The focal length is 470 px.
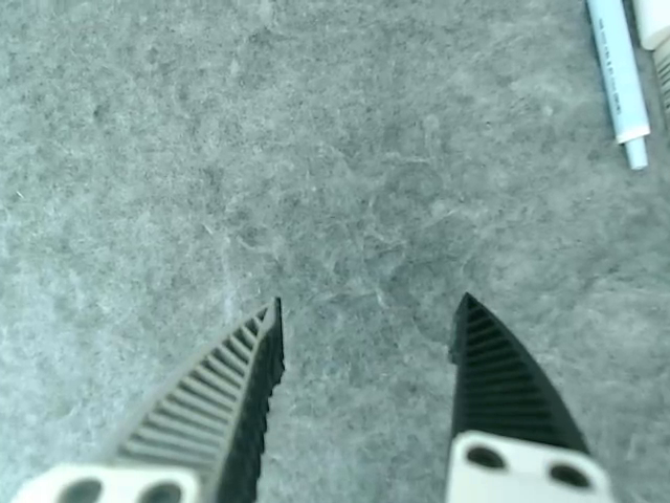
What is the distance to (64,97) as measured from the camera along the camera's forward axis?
0.18 m

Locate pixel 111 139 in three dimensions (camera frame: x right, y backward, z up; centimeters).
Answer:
(-8.3, -17.8, 4.3)

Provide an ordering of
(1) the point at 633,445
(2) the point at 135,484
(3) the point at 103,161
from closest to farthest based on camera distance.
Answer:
(2) the point at 135,484 < (1) the point at 633,445 < (3) the point at 103,161

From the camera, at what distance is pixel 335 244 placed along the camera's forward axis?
168 mm

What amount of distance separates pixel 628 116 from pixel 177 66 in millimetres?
168

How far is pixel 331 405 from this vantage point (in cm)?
15.8

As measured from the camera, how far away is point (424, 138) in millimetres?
174

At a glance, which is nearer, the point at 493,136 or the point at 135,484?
the point at 135,484

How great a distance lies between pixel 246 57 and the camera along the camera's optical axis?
182 millimetres

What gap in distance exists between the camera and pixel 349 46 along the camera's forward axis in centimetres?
18.2

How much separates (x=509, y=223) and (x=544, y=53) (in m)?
0.07

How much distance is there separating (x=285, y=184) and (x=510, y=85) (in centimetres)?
9.1

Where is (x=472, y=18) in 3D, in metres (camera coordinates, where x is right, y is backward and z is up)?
(0.053, -0.182, 0.090)

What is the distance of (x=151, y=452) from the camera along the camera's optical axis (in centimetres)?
8.0

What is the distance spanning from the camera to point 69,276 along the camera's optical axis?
17.0cm

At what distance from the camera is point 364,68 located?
0.18 metres

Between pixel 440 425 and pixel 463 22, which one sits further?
pixel 463 22

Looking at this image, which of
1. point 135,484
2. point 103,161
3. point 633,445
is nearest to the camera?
point 135,484

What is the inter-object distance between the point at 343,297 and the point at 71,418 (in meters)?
0.10

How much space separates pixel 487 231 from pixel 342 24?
0.316 feet

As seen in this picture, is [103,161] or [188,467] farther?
[103,161]

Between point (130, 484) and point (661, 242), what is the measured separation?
0.18m

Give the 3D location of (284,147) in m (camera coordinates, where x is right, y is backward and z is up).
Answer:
(-0.018, -0.175, 0.039)
